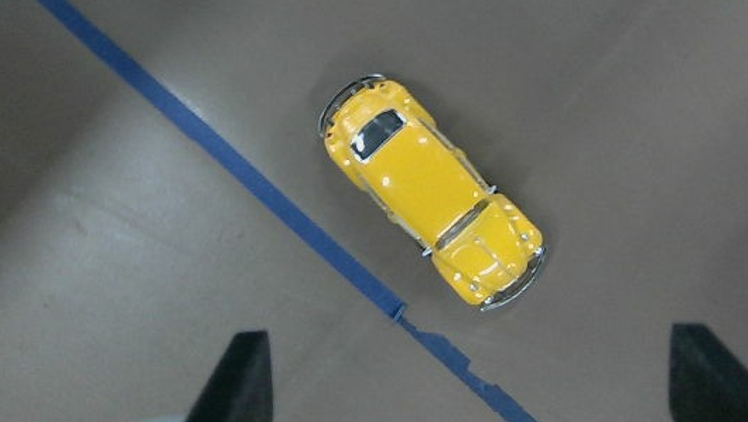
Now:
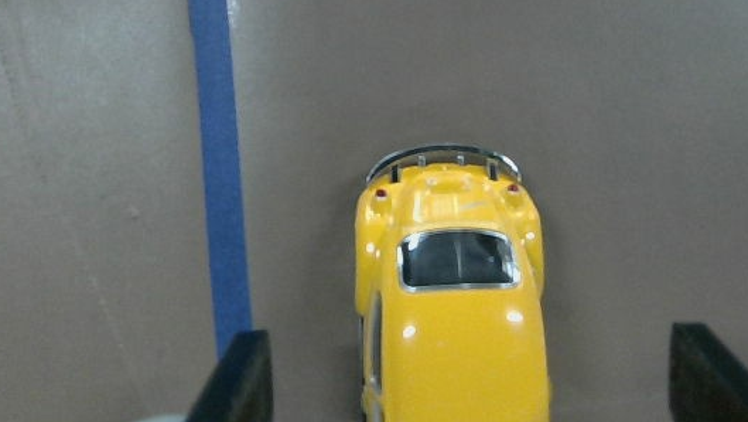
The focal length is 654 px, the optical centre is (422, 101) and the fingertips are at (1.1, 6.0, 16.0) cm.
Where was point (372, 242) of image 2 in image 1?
[344, 159]
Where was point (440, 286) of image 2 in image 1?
[379, 146]
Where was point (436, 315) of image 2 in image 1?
[390, 162]
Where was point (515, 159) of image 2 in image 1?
[377, 71]
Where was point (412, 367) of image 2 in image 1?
[397, 192]
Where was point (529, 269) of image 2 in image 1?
[414, 113]
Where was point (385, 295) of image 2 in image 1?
[364, 174]
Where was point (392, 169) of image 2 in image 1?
[327, 121]
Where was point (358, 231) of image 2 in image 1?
[335, 159]
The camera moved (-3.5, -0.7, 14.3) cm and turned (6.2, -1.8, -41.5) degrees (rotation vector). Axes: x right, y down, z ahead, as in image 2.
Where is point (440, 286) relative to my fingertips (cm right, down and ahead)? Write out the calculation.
In image 1: (379, 146)
Lens distortion: small
Without the rotation = (379, 146) rotated by (-6.2, 1.8, 41.5) degrees = (354, 178)
Disparity in y = 178 − 286 = -108 px
Pixels from centre = 178 − 101 = 77 px
Depth = (focal length × move down − pixels from centre × move ahead) ÷ disparity = (654 × (-0.7) − 77 × 14.3) ÷ (-108) = (-457.8 − 1101.1) ÷ (-108) = -1558.9 ÷ (-108) = 14.4 cm
Right of the camera = (x − centre x) × depth ÷ focal length = (440 − 422) × 14.4 ÷ 654 = 0.4 cm
Down from the camera = (y − centre y) × depth ÷ focal length = (286 − 101) × 14.4 ÷ 654 = 4.1 cm
Offset = (right, down, depth) − fingertips = (0.4, 4.1, 14.4) − (1.1, 6.0, 16.0) = (-0.7, -1.9, -1.6) cm
Between the fingers? no
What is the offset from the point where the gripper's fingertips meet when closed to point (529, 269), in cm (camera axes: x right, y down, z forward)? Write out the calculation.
In image 1: (414, 113)
Lens distortion: small
Without the rotation = (414, 113) rotated by (-6.2, 1.8, 41.5) degrees = (402, 177)
Disparity in x = 402 − 529 = -127 px
Pixels from centre = 402 − 422 = -20 px
Depth = (focal length × move right − pixels from centre × move ahead) ÷ disparity = (654 × (-3.5) − (-20) × 14.3) ÷ (-127) = (-2289 − (-286)) ÷ (-127) = -2003 ÷ (-127) = 15.8 cm
Right of the camera = (x − centre x) × depth ÷ focal length = (529 − 422) × 15.8 ÷ 654 = 2.6 cm
Down from the camera = (y − centre y) × depth ÷ focal length = (269 − 101) × 15.8 ÷ 654 = 4.1 cm
Offset = (right, down, depth) − fingertips = (2.6, 4.1, 15.8) − (1.1, 6.0, 16.0) = (1.5, -1.9, -0.2) cm
Between the fingers? no
